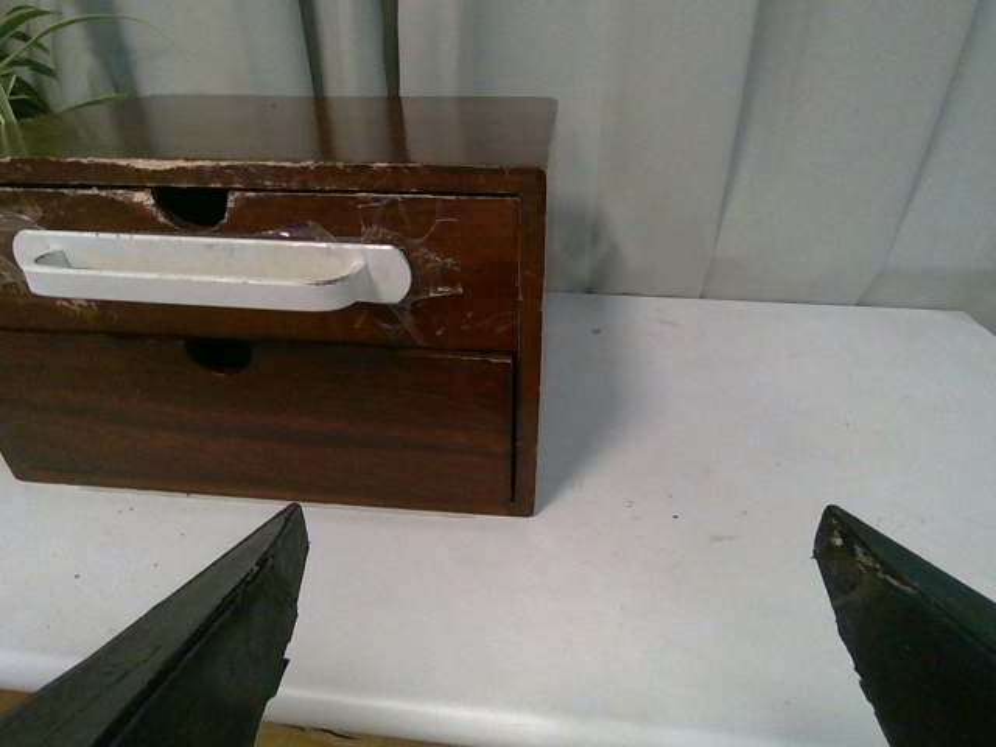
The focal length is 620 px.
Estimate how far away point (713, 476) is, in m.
0.418
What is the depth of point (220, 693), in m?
0.077
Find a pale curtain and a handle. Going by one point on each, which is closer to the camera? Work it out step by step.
Pale curtain: at (749, 140), depth ≈ 54.6 cm
Handle: at (212, 270), depth ≈ 29.9 cm
Comparison: 29.9 < 54.6
Answer: handle
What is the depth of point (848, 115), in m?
0.524
